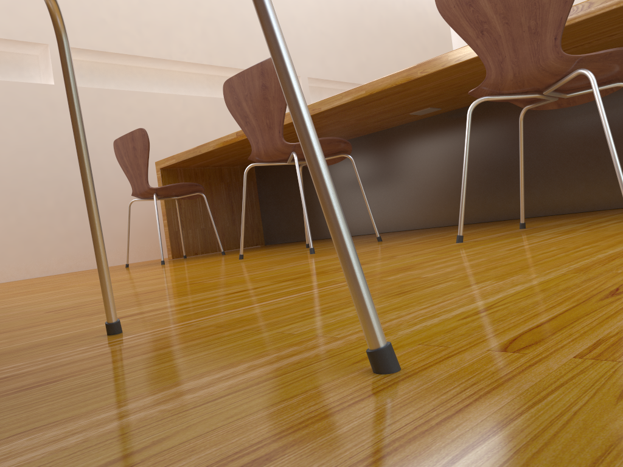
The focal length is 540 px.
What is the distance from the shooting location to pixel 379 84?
2.02 metres

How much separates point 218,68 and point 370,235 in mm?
2249

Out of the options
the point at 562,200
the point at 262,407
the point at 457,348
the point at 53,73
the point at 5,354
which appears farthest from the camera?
the point at 53,73

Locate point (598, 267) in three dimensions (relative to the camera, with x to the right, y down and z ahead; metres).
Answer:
(0.34, 0.04, 0.65)

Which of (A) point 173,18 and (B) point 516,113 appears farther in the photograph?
(A) point 173,18

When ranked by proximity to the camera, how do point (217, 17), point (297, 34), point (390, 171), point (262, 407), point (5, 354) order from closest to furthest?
point (262, 407) → point (5, 354) → point (390, 171) → point (217, 17) → point (297, 34)

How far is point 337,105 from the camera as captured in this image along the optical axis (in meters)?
2.18

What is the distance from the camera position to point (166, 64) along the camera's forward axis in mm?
4134

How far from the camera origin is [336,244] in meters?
0.34

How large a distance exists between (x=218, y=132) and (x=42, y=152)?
4.41ft

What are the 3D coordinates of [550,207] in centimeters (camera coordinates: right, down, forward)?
(103, -11, 233)

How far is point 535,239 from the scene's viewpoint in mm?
1178

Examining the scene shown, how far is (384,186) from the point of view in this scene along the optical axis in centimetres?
297

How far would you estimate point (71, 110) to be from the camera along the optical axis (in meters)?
0.58

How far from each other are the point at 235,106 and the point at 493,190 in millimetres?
1254

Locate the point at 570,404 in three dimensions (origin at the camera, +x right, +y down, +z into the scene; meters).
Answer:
(0.12, 0.08, 0.24)

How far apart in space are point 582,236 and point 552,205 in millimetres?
1306

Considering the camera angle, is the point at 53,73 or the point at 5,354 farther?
the point at 53,73

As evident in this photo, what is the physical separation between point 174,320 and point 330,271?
44cm

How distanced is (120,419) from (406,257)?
36.0 inches

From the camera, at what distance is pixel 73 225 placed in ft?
11.4

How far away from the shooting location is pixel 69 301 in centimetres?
119

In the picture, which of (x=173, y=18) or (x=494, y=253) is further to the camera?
(x=173, y=18)
